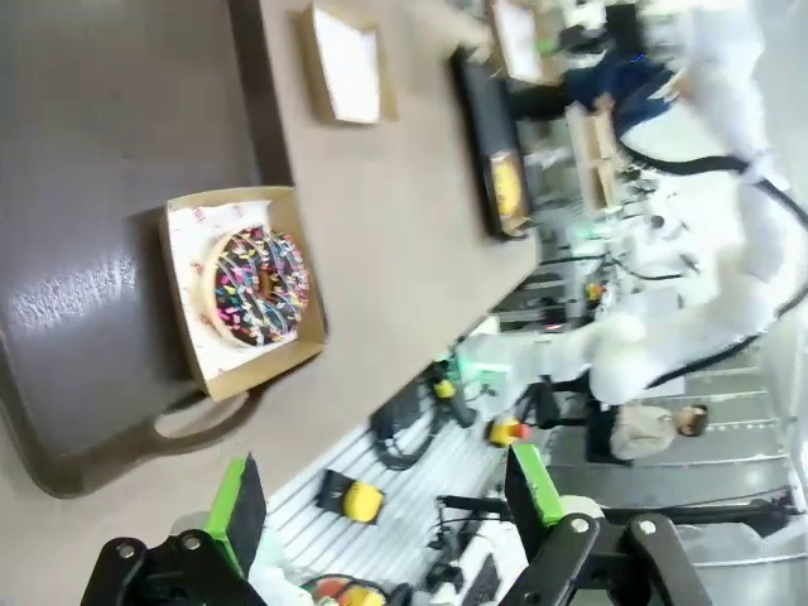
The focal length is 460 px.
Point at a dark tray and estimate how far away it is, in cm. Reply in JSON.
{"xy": [493, 133], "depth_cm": 85.7}
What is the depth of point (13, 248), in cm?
20.9
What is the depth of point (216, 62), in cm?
34.5
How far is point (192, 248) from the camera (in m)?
0.306
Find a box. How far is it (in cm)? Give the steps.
Location: (265, 362)
Opposite edges: (221, 191), (267, 380)
Span in pixels = √((267 - 221)² + (380 - 191)²) = 195 px
Actual span ≈ 15.0 cm
Depth = focal length · actual span / span in pixels = 460 · 15.0 / 195 = 35.4 cm
